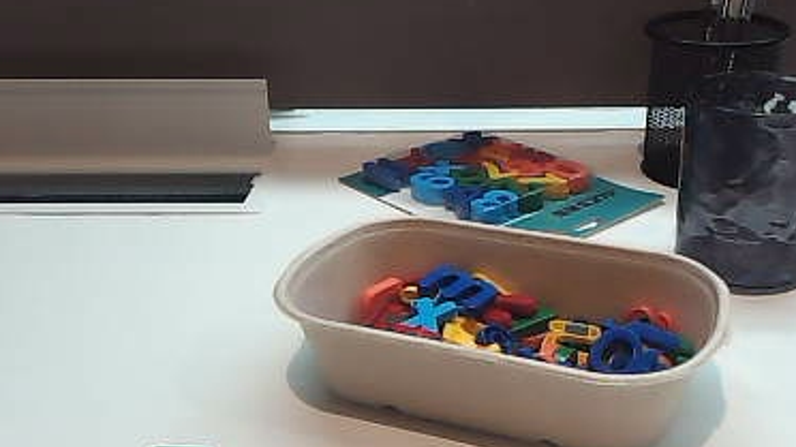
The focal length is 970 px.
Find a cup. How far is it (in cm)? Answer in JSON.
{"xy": [760, 129], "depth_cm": 46.1}
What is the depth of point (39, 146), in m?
0.69
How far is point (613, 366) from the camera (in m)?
0.37
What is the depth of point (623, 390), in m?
0.35
